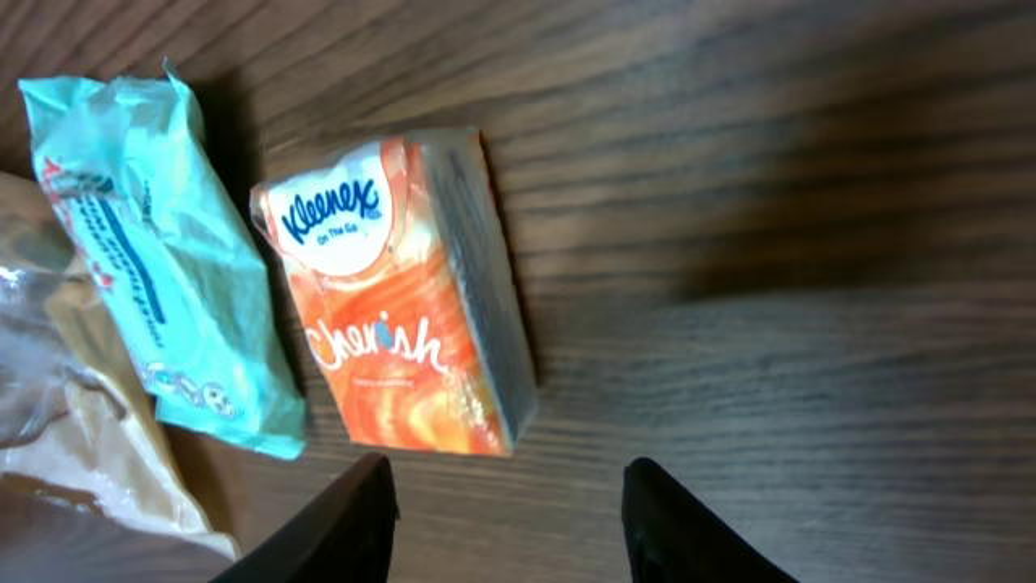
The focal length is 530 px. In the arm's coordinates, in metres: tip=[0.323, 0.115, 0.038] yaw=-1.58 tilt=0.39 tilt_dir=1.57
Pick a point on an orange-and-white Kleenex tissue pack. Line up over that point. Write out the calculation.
Orange-and-white Kleenex tissue pack: pixel (379, 224)
Spot straight below the gripper: (584, 356)
Gap right in the image ≈ -0.038 m
Gap up in the image ≈ 0.039 m
Image right, in the arm's axes = (cos(yaw), sin(yaw)) = (cos(-1.58), sin(-1.58)) = (-0.009, -1.000)
Image up, in the arm's axes = (-sin(yaw), cos(yaw)) = (1.000, -0.009)
Move = gap right × image right + gap up × image up = -0.038 × (-0.009, -1.000) + 0.039 × (1.000, -0.009) = (0.039, 0.038) m
Goal = tip + move = (0.323, 0.115) + (0.039, 0.038) = (0.362, 0.153) m
Distance to move = √(0.039² + 0.038²) = 0.054 m
Lined up before the move (within 0.02 m)? 0.054 ≥ 0.02, so no
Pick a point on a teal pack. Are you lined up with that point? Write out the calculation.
Teal pack: pixel (146, 211)
Spot straight below the gripper: (584, 356)
Gap right in the image ≈ -0.117 m
Gap up in the image ≈ 0.032 m
Image right, in the arm's axes = (cos(yaw), sin(yaw)) = (cos(-1.58), sin(-1.58)) = (-0.009, -1.000)
Image up, in the arm's axes = (-sin(yaw), cos(yaw)) = (1.000, -0.009)
Move = gap right × image right + gap up × image up = -0.117 × (-0.009, -1.000) + 0.032 × (1.000, -0.009) = (0.033, 0.117) m
Goal = tip + move = (0.323, 0.115) + (0.033, 0.117) = (0.356, 0.232) m
Distance to move = √(0.033² + 0.117²) = 0.122 m
Lined up (within 0.02 m)? 0.122 ≥ 0.02, so no
